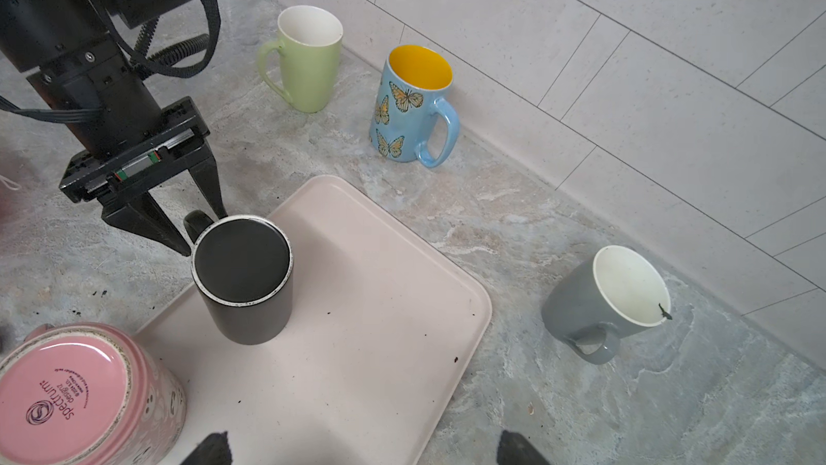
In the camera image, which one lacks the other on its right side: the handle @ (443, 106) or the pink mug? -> the handle
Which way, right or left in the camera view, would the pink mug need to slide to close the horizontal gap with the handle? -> right
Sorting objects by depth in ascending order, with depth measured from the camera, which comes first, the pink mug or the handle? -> the pink mug
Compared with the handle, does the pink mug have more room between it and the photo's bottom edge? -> no
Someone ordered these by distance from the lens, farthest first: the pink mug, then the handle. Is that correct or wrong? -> wrong
